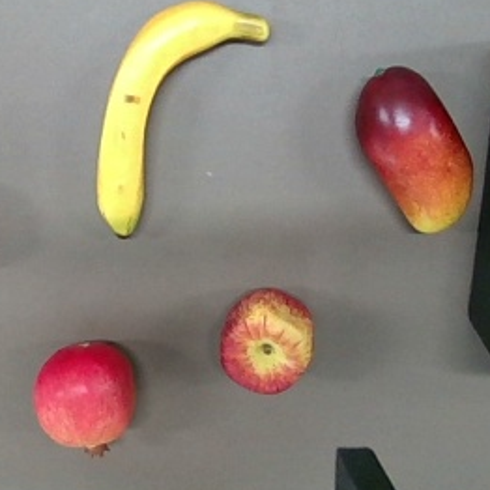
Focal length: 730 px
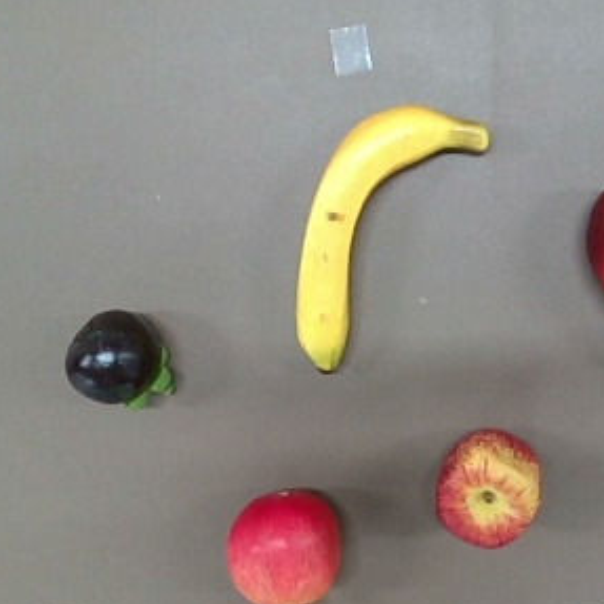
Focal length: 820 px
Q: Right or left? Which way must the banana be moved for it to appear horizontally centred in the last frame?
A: left
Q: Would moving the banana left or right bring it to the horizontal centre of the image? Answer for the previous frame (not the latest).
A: right
